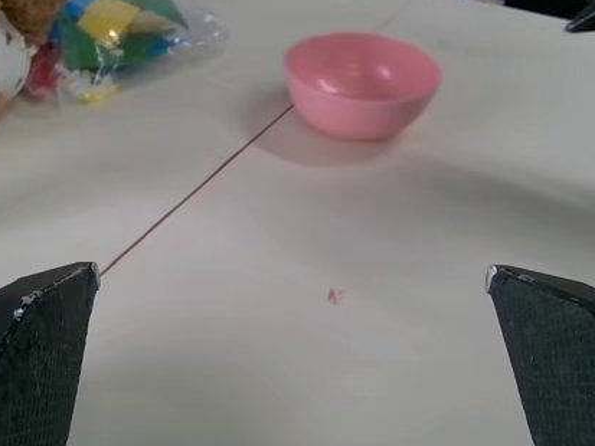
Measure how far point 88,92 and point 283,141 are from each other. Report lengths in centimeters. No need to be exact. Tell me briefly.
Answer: A straight line from point 88,92 to point 283,141 would be 16 cm long.
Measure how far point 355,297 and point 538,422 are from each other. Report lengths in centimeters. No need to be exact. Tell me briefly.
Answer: A straight line from point 355,297 to point 538,422 would be 24 cm long.
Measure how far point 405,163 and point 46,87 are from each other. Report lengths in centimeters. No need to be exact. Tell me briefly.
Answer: A straight line from point 405,163 to point 46,87 would be 28 cm long.
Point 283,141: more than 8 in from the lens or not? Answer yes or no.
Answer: yes
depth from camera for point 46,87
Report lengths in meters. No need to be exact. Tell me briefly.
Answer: The distance between the lens and point 46,87 is 0.43 m.
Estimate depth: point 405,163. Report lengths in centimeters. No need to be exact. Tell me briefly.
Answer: From where the picture was taken, point 405,163 is about 43 cm away.
